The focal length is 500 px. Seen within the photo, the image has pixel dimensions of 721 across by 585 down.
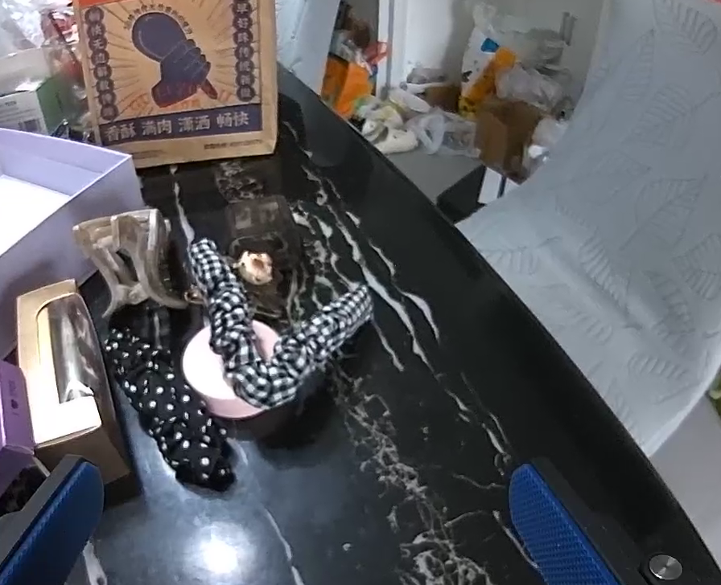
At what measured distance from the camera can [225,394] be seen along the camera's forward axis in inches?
8.41

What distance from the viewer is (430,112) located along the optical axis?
1993 millimetres

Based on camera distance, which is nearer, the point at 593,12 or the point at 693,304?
the point at 693,304

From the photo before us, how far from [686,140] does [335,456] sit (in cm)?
68.3

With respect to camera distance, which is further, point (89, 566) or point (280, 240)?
point (280, 240)

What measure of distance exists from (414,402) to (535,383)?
2.74 inches

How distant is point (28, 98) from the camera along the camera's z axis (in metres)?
0.388

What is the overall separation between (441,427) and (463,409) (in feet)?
0.054

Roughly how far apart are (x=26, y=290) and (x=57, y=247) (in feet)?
0.108

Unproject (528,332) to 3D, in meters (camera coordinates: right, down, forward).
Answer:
(0.100, 0.023, 0.281)

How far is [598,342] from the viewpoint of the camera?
632 mm

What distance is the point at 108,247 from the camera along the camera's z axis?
0.203m

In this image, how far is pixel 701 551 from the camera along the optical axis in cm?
18.2

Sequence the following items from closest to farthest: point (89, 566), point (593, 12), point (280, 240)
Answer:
point (89, 566), point (280, 240), point (593, 12)

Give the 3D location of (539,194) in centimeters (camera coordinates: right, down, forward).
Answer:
(30.1, -16.3, 78.0)

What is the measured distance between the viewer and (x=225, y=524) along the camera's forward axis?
190 millimetres

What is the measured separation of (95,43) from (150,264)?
0.209 metres

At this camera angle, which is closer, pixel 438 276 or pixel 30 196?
pixel 438 276

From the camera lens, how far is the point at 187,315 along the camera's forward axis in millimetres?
275

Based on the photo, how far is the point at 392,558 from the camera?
0.184m

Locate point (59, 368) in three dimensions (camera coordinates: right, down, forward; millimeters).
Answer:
(-134, 33, 191)

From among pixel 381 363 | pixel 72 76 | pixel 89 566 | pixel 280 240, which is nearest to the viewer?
pixel 89 566

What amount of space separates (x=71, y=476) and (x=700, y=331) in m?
0.733
